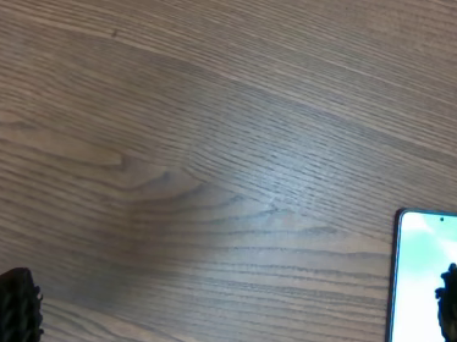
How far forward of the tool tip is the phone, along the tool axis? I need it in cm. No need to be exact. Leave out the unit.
20
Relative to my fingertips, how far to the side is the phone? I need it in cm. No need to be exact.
right: 18
